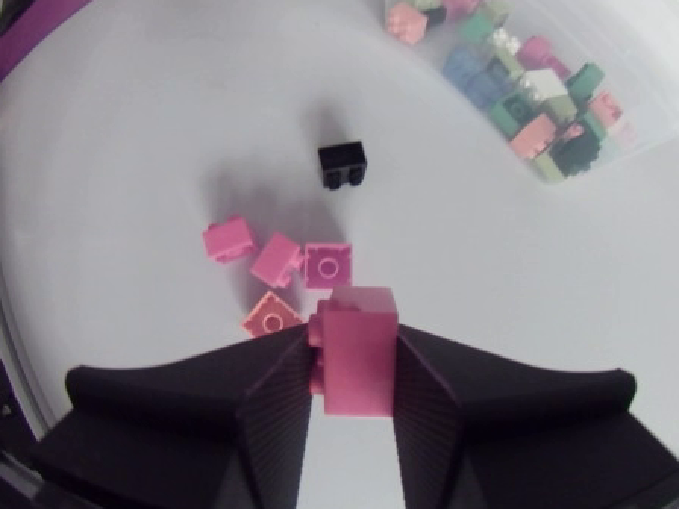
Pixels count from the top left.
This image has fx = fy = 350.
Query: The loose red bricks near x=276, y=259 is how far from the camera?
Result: 218 mm
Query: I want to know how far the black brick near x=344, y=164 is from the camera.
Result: 230 mm
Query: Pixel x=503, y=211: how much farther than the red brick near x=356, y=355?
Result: 171 mm
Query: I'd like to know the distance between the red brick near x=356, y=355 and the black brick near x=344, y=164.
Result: 166 mm
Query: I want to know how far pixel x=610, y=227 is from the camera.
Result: 261 mm
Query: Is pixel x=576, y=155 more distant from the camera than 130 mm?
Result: Yes
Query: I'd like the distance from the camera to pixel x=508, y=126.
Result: 256 mm
